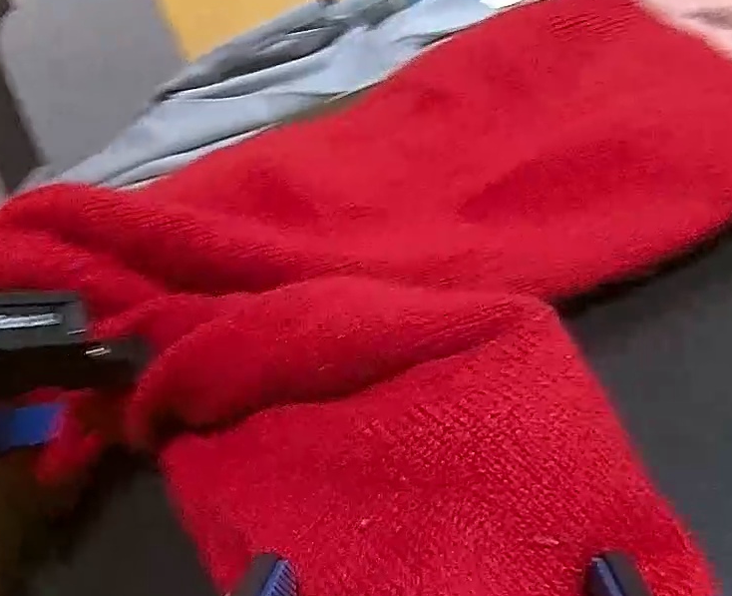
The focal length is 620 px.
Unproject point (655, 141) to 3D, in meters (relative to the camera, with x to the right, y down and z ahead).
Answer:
(0.112, -0.066, 0.218)

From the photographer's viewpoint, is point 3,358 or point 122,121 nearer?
point 3,358

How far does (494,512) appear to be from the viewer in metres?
0.121

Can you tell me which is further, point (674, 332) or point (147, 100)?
point (147, 100)

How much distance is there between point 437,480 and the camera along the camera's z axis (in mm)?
131

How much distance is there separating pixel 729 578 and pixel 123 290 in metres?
0.205

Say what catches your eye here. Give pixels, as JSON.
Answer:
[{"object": "fuzzy red knitted sweater", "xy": [413, 259]}]

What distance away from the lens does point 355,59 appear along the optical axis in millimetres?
838

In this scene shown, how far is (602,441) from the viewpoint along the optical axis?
124 mm

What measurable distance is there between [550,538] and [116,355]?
14.0 cm

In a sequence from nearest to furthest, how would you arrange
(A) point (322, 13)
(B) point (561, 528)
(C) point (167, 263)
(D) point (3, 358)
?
(B) point (561, 528)
(D) point (3, 358)
(C) point (167, 263)
(A) point (322, 13)

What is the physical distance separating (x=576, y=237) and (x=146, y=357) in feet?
0.507

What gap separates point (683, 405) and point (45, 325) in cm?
19.6

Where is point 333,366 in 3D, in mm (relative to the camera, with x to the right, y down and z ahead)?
(-9, 18, 159)

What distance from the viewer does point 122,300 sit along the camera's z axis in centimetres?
19.8

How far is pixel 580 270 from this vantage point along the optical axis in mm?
204

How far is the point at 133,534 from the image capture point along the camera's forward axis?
21.6cm

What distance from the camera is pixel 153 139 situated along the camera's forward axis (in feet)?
2.968
